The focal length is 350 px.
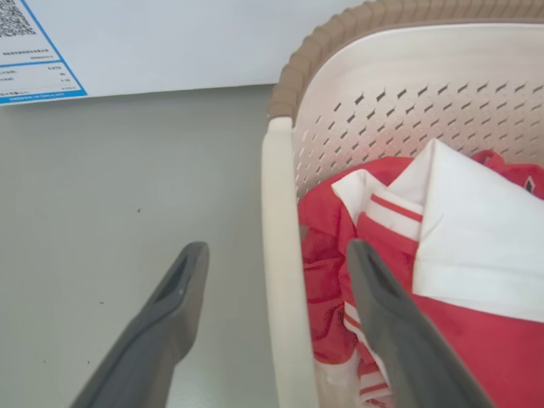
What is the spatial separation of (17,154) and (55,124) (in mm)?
35

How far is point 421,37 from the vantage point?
149 millimetres

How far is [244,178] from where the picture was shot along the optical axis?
0.874 feet

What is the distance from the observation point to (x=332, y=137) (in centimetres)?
19.0

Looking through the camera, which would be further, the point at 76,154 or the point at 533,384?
the point at 76,154

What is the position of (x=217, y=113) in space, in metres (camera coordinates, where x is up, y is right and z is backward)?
(0.073, -0.043, -0.280)

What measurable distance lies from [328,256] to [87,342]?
0.170m

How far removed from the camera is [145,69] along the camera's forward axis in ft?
0.773

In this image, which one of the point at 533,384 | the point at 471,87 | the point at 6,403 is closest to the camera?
the point at 533,384

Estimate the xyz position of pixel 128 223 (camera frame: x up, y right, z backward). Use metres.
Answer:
(-0.014, -0.104, -0.255)

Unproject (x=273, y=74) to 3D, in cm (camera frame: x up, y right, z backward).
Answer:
(9.6, 0.1, -25.5)

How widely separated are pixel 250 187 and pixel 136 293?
0.358ft

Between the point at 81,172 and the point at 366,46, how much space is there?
0.222 meters

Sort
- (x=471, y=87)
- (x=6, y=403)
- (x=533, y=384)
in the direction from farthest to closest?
(x=6, y=403), (x=471, y=87), (x=533, y=384)

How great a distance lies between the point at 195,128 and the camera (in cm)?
27.6

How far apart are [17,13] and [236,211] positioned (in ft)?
0.561

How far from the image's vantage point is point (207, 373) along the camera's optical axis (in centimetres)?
23.3

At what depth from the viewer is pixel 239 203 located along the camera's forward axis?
0.262 meters

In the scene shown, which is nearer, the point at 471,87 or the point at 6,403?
the point at 471,87

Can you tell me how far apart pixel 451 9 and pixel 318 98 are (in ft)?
0.213

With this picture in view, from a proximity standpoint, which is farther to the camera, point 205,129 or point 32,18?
point 205,129

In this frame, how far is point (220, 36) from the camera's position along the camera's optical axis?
21.4cm

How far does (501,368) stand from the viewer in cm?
15.1
